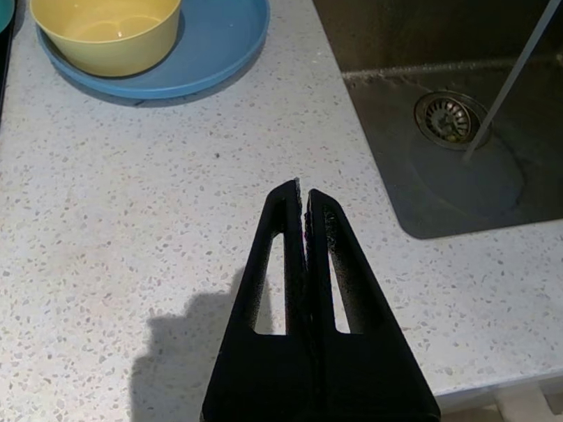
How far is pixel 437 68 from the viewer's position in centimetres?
71.4

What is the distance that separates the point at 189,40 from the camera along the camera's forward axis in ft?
1.28

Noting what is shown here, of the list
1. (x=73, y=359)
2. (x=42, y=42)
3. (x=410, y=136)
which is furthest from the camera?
(x=410, y=136)

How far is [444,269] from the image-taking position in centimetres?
30.9

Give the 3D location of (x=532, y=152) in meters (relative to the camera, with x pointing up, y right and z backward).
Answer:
(0.082, 0.352, -0.649)

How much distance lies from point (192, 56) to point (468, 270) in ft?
0.91

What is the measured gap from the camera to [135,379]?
0.25 metres

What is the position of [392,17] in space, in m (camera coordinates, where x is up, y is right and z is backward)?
(0.271, 0.155, -0.642)

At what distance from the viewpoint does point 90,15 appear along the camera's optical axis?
0.39m

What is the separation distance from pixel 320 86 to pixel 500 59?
19.03 inches

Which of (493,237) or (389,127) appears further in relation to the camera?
(389,127)

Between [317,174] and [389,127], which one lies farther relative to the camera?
[389,127]

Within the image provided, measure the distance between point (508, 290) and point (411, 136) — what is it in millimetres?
375

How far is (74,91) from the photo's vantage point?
357 mm

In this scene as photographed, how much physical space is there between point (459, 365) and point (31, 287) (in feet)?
0.88

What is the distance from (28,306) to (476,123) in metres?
0.62

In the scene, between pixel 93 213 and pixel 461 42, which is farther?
pixel 461 42

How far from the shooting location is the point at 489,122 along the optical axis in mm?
658

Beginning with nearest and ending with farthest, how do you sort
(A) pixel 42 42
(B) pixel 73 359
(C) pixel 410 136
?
(B) pixel 73 359 < (A) pixel 42 42 < (C) pixel 410 136

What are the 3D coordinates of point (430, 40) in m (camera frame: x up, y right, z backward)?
(0.253, 0.221, -0.681)

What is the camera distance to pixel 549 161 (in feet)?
2.10

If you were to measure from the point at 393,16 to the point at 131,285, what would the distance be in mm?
544

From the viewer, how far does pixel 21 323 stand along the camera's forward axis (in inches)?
10.27
